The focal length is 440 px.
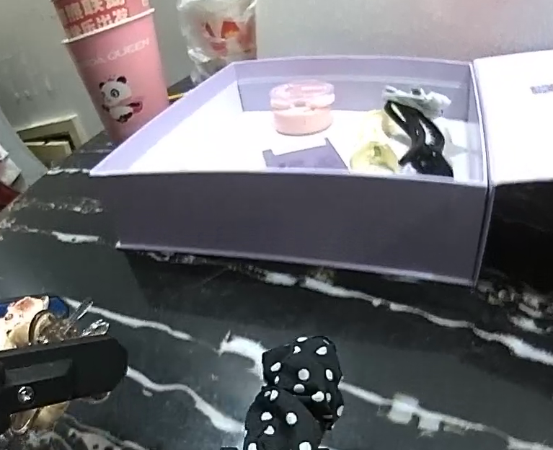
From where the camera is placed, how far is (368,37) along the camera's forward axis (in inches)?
15.66

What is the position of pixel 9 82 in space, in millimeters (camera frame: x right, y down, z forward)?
(-692, -429, 1001)

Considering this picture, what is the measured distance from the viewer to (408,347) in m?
0.18

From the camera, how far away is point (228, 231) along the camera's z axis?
0.804ft

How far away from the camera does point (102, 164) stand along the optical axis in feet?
0.87

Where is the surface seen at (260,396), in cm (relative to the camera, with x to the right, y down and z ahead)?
(-0.5, 4.8, 11.8)

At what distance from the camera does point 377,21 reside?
385 mm

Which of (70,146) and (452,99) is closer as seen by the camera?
(452,99)

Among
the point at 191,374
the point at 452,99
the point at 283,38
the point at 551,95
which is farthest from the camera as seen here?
the point at 283,38

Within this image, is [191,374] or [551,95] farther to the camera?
[551,95]

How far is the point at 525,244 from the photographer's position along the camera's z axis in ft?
0.76

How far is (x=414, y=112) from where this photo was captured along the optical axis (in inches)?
12.61

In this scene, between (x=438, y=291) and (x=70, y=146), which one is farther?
(x=70, y=146)

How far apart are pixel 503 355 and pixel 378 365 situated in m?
0.06

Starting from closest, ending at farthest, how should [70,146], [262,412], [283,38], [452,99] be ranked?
1. [262,412]
2. [452,99]
3. [283,38]
4. [70,146]

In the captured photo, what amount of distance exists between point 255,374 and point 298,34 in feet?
1.21

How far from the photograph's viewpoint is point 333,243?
0.742ft

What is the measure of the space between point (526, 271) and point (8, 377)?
0.24 m

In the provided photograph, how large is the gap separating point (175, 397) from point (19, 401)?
92mm

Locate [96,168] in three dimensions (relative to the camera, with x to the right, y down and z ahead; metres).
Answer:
(-0.110, -0.040, 0.261)

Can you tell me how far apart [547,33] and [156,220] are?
0.34m

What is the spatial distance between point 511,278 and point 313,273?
106 millimetres

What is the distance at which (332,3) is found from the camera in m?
0.40
